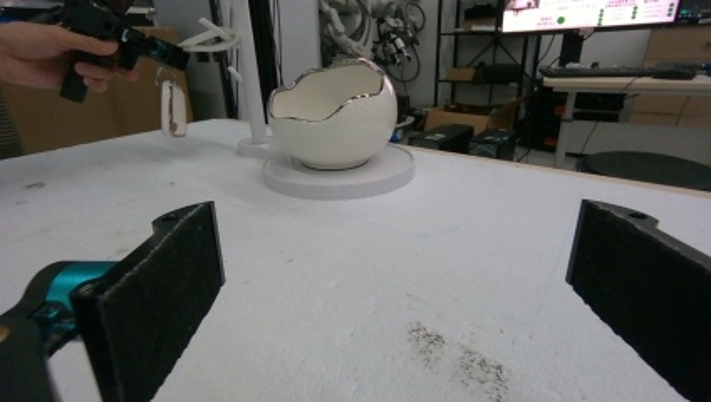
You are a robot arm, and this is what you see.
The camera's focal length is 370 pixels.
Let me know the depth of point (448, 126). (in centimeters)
Approximately 195.1 cm.
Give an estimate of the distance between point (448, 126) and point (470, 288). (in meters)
Approximately 1.848 m.
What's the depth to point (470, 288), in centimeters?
Approximately 21.2 cm.
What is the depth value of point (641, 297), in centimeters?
Approximately 6.4 cm.
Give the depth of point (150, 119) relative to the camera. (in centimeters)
Approximately 165.7 cm.
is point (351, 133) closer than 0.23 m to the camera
No.
